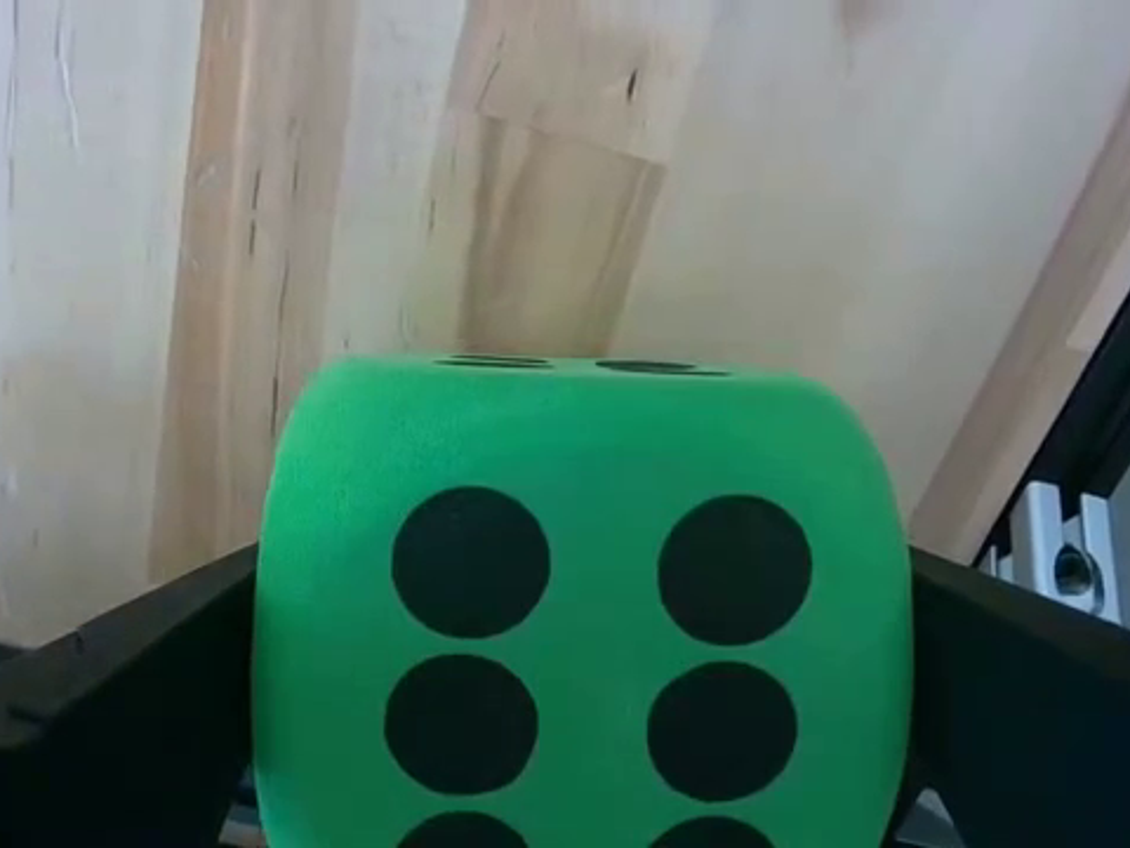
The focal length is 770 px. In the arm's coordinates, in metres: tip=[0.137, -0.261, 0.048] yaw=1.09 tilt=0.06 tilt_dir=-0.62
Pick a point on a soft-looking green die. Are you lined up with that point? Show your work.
Soft-looking green die: at (582, 585)
Spot straight below the gripper: (578, 564)
Offset right in the image ≈ -0.002 m
Offset up in the image ≈ 0.014 m, ignoring height (the point only appears below the landing spot because of the viewpoint)
Image right, in the arm's axes = (cos(yaw), sin(yaw)) = (cos(1.09), sin(1.09)) = (0.462, 0.887)
Image up, in the arm's axes = (-sin(yaw), cos(yaw)) = (-0.887, 0.462)
Move = offset right · image right + offset up · image up = -0.002 · (0.462, 0.887) + 0.014 · (-0.887, 0.462) = (-0.013, 0.005) m
Goal = tip + move = (0.137, -0.261) + (-0.013, 0.005) = (0.124, -0.256) m
Distance to move = √((-0.013)² + 0.005²) = 0.014 m
Lined up (within 0.02 m)? 0.014 < 0.02, so yes
